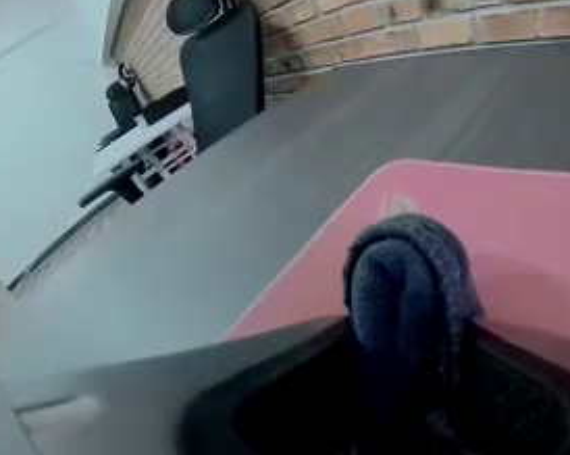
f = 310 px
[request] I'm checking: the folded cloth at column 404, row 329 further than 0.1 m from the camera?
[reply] No
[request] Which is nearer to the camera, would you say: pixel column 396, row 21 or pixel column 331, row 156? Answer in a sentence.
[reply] I'd say pixel column 331, row 156.
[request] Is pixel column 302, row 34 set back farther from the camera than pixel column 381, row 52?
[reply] Yes
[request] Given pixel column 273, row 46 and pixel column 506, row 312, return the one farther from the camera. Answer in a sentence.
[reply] Pixel column 273, row 46, it's more distant.
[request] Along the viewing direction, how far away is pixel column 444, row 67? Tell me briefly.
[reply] Around 0.376 m.
